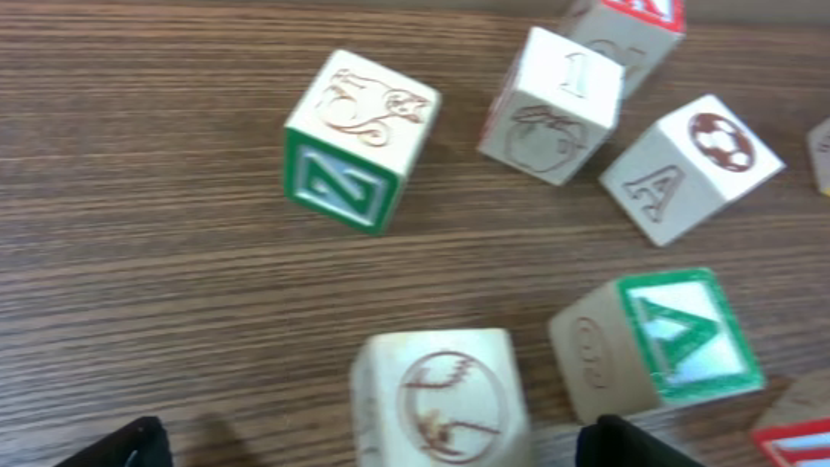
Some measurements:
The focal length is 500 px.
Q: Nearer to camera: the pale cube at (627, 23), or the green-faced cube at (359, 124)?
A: green-faced cube
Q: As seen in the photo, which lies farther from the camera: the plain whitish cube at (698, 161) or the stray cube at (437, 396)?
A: plain whitish cube
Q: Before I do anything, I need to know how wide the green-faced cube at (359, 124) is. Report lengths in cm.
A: 3.1
